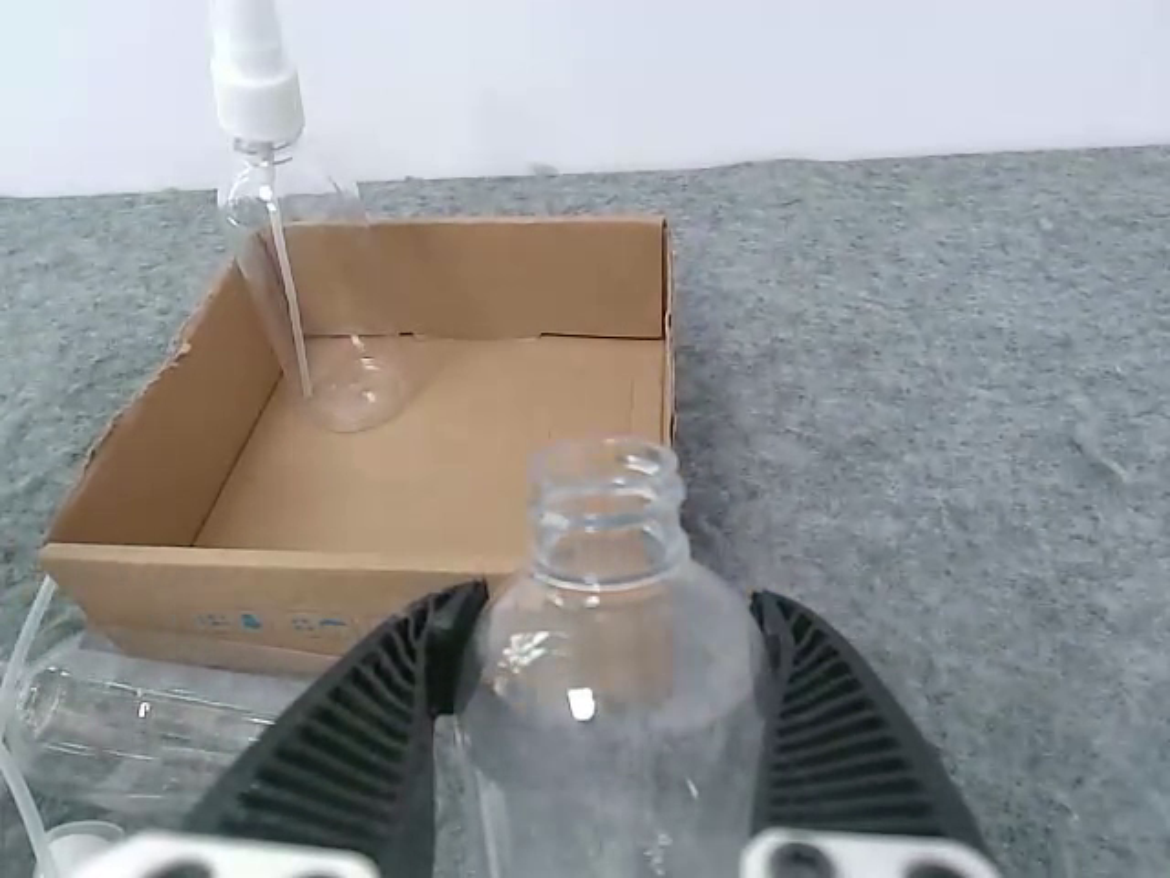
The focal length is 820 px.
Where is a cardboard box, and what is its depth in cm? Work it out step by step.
Location: (233, 535)
Edge pixels: (51, 573), (670, 279)
Span in pixels = √((670 - 51)² + (573 - 279)²) = 685 px
Actual span ≈ 21.8 cm
Depth = focal length · actual span / span in pixels = 820 · 21.8 / 685 = 26.1 cm
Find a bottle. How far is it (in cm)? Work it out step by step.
Location: (611, 712)
Edge pixels: (465, 658), (763, 658)
Span in pixels = 763 - 465 = 298 px
Actual span ≈ 4.1 cm
Depth = focal length · actual span / span in pixels = 820 · 4.1 / 298 = 11.3 cm
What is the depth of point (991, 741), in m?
0.222
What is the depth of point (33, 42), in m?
0.388
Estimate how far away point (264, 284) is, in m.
0.266
